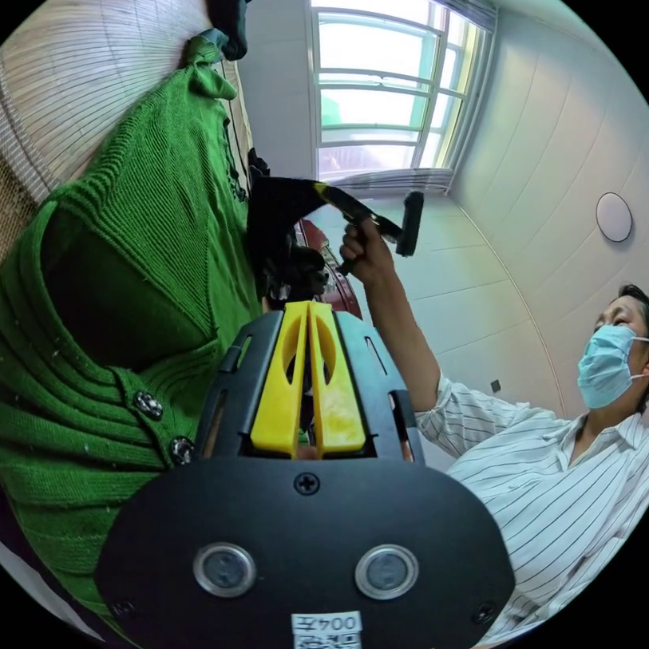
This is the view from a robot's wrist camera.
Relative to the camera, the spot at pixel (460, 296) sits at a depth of 2.6 m.
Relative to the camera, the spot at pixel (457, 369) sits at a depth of 2.2 m.
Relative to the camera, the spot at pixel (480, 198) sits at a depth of 2.8 m.
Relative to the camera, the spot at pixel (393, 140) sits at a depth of 2.6 m.
